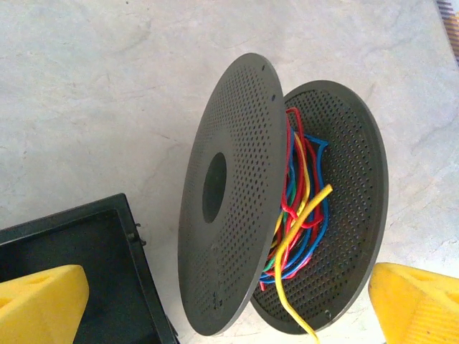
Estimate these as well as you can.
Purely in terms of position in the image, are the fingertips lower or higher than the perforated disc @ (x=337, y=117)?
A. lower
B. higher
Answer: A.
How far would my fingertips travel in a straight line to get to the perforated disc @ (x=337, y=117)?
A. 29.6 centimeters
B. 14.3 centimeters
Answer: B.
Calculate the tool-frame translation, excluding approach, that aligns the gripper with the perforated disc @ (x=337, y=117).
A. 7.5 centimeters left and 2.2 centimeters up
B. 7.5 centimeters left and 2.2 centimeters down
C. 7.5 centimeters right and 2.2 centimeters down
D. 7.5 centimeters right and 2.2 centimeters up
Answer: D.
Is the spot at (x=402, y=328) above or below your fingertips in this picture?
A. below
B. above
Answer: A.
